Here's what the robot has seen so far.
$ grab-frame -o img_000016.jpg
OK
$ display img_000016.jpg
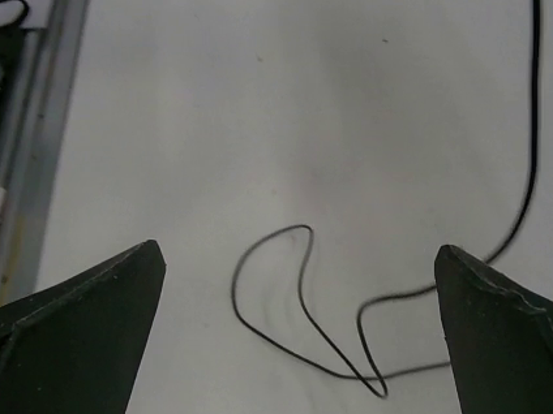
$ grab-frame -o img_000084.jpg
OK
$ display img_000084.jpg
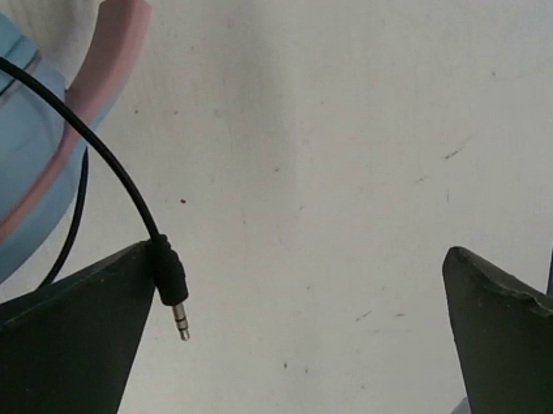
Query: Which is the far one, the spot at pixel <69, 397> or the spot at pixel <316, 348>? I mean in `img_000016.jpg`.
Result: The spot at pixel <316, 348>
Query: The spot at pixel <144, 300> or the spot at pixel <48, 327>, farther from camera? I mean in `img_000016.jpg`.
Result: The spot at pixel <144, 300>
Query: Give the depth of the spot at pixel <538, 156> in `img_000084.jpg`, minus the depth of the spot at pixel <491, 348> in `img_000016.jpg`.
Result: 349 mm
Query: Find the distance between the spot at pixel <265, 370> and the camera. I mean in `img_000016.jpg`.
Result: 389 mm
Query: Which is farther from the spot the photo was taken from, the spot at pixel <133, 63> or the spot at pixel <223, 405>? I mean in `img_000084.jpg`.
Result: The spot at pixel <223, 405>
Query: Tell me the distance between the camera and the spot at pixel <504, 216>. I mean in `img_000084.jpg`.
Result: 443 mm
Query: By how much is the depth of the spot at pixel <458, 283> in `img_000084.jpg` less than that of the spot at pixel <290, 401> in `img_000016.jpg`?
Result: 242 mm
